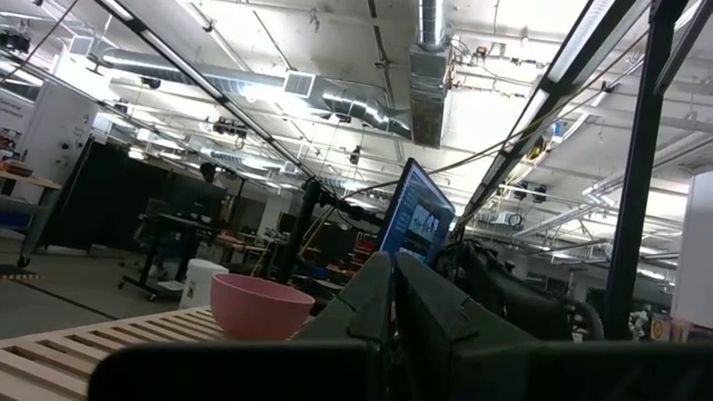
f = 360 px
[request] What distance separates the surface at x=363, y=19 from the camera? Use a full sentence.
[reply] The z-distance from the camera to the surface at x=363, y=19 is 3.004 metres.
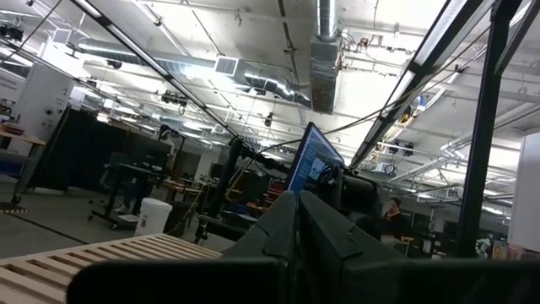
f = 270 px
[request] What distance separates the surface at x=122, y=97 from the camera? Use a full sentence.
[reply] The z-distance from the camera to the surface at x=122, y=97 is 5.468 metres.
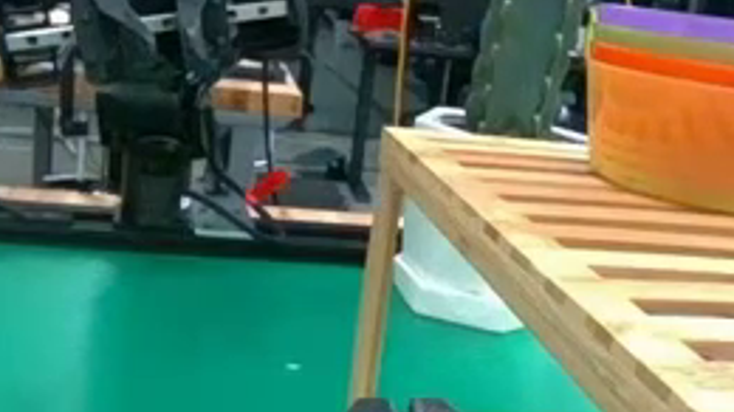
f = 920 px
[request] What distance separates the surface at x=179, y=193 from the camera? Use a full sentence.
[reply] The z-distance from the camera to the surface at x=179, y=193 is 0.769 metres.
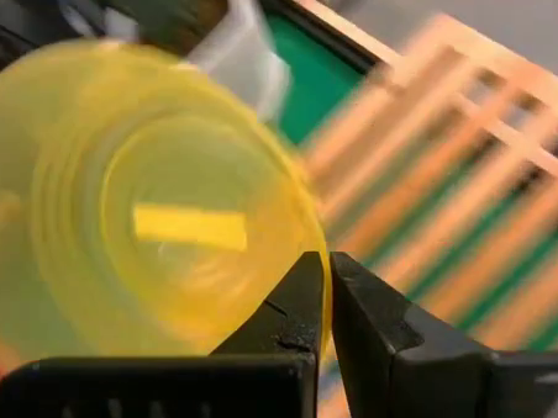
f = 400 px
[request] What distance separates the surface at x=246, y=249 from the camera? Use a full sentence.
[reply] The z-distance from the camera to the surface at x=246, y=249 is 0.142 metres.
